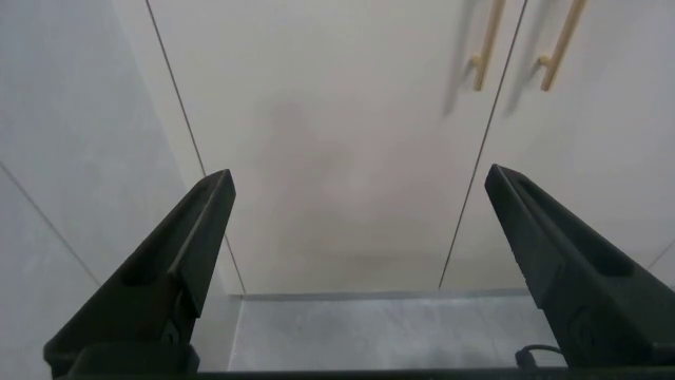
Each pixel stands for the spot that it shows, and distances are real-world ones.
Say how far pixel x=62, y=19 is from pixel x=410, y=105.
36.0 centimetres
Say how far pixel x=493, y=352 is from pixel x=132, y=317.
80.9 centimetres
Say how far pixel x=131, y=147 is from pixel x=140, y=305.
37.0 centimetres
Quick one: pixel x=140, y=305 or pixel x=131, y=147, which is farther out from the camera?
pixel x=131, y=147
Assess if pixel x=132, y=317 is at a larger distance from the camera than pixel x=499, y=138. (Y/N)
N
Camera distance of pixel x=410, y=105?
43.0 centimetres
Say the depth of pixel x=62, y=19.
28.4 centimetres
Depth to pixel x=493, y=352, please.
71.4 centimetres
